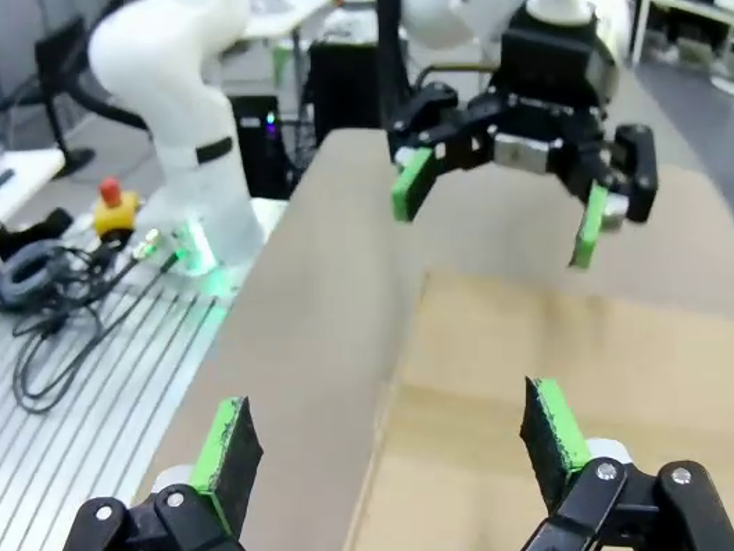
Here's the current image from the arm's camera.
<question>distance camera the point at 333,425</question>
<answer>37.5cm</answer>
<question>Depth of the point at 322,174 from the viewer?</question>
<answer>65.6cm</answer>
<question>The point at 716,47 is further than the point at 364,165 by how much?</question>
<answer>287.1cm</answer>
<question>I want to know how far the point at 462,528 is from the camera.</question>
<answer>20.9cm</answer>
